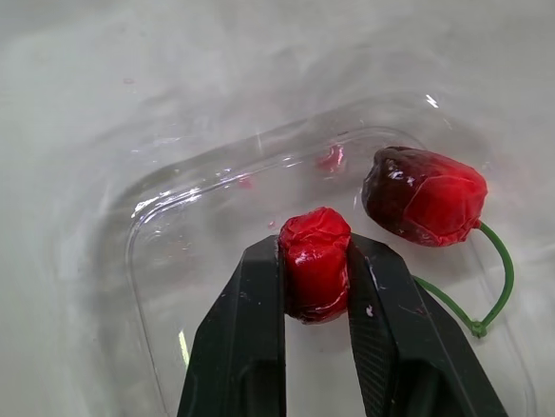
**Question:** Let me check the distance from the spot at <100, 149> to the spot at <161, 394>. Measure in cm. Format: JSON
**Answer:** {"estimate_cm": 8.7}

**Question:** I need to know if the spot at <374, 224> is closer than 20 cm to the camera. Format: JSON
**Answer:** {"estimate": true}

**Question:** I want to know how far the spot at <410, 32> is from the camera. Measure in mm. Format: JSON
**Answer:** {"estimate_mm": 132}

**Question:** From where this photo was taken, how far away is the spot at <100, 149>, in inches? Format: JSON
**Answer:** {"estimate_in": 5.3}

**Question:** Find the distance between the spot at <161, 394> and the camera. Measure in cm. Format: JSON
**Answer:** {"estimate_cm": 11.7}

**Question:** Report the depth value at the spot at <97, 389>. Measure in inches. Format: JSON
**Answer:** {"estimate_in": 4.7}

